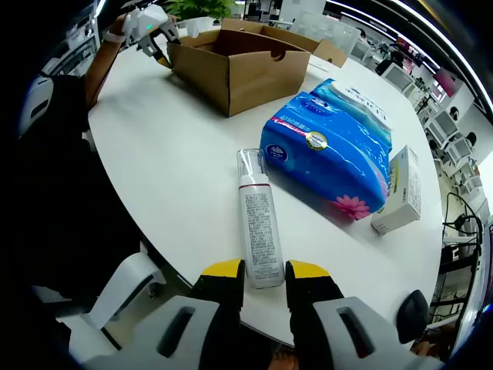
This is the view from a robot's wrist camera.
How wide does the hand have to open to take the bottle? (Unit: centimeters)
2.8
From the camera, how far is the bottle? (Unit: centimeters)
12.3
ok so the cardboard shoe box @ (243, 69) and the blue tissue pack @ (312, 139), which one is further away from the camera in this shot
cardboard shoe box
